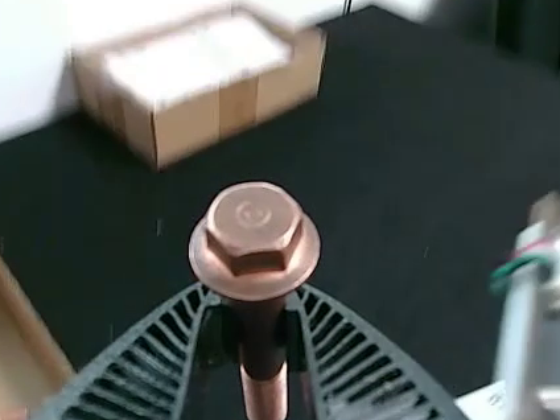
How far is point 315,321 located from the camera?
10.9 cm

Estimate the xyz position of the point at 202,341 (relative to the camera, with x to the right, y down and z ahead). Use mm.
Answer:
(-14, 24, 112)

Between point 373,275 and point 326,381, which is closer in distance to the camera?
point 326,381

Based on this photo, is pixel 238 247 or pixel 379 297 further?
pixel 379 297

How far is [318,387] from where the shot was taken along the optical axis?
3.66 inches

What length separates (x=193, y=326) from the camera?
11.1 cm

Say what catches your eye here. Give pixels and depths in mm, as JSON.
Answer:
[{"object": "copper bolt", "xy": [252, 241], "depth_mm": 99}]

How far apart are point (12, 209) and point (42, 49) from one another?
0.555 feet

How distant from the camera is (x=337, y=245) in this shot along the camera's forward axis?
19.41 inches

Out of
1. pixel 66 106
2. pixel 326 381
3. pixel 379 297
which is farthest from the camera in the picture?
pixel 66 106

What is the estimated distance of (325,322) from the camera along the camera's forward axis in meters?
0.11

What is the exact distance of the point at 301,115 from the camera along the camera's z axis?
67.3 centimetres

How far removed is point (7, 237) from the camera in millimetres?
487

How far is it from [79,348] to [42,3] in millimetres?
343

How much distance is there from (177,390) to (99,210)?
0.44m

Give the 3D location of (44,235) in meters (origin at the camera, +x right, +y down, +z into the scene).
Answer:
(-0.185, 0.020, 0.484)

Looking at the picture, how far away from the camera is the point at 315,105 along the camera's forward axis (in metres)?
0.69

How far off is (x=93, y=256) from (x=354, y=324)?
0.39 m
